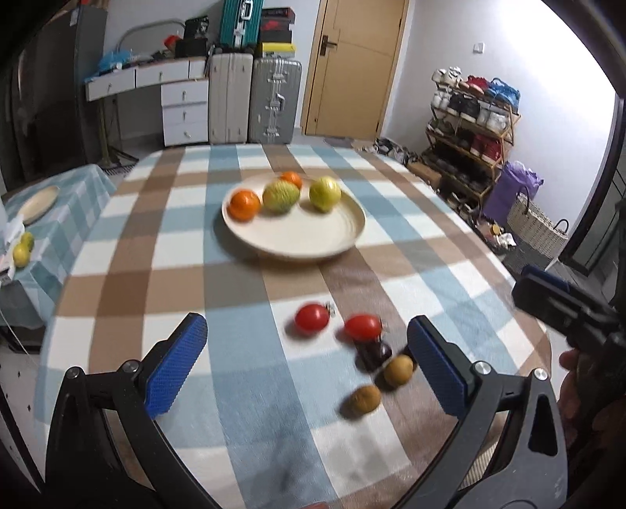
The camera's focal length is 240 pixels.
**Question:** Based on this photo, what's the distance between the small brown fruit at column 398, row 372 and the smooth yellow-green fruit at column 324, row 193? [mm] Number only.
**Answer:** 254

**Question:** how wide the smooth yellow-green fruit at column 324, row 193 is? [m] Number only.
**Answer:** 0.050

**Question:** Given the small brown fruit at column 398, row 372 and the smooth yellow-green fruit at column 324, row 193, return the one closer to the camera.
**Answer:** small brown fruit

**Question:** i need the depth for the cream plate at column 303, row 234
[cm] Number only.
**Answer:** 32.1

